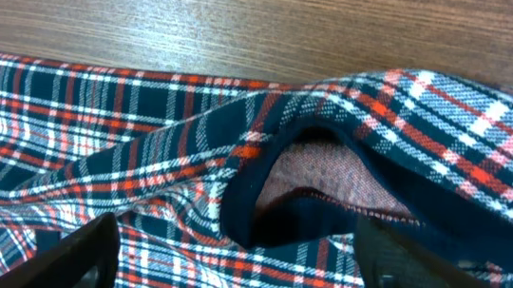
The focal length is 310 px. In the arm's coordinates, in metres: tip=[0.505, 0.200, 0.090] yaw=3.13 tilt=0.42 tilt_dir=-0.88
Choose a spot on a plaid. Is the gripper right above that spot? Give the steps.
Plaid: pixel (79, 141)
Spot straight below the gripper: (288, 156)
Error right in the picture ≈ -0.146 m
Error up in the picture ≈ 0.002 m
Picture right, in the arm's axes = (cos(yaw), sin(yaw)) = (cos(3.13), sin(3.13)) = (-1.000, 0.012)
Picture up, in the arm's axes = (-sin(yaw), cos(yaw)) = (-0.012, -1.000)
Move = error right × picture right + error up × picture up = -0.146 × (-1.000, 0.012) + 0.002 × (-0.012, -1.000) = (0.146, -0.004) m
Target = tip + move = (0.505, 0.200) + (0.146, -0.004) = (0.651, 0.196) m
Distance to move = √(0.146² + (-0.004)²) = 0.146 m
Lined up (within 0.02 m)? 0.146 ≥ 0.02, so no
